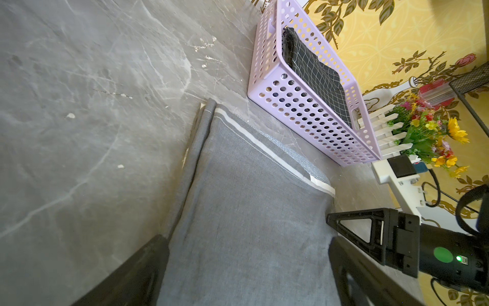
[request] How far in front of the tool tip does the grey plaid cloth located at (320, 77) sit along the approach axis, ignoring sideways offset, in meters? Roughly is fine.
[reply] Approx. 0.34 m.
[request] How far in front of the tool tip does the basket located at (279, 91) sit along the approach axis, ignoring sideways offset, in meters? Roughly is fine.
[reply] Approx. 0.20 m.
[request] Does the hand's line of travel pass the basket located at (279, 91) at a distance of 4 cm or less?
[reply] No.
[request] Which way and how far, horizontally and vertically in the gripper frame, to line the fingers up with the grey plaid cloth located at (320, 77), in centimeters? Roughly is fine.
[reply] Right by 16 cm / up by 5 cm.
